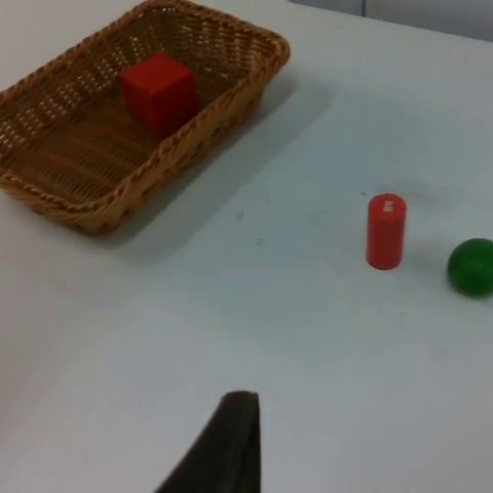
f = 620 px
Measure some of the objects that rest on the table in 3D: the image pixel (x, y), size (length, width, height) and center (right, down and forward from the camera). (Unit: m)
red cylinder: [386, 212]; [0.028, 0.024, 0.059]; [0.107, -0.008, 0.479] m

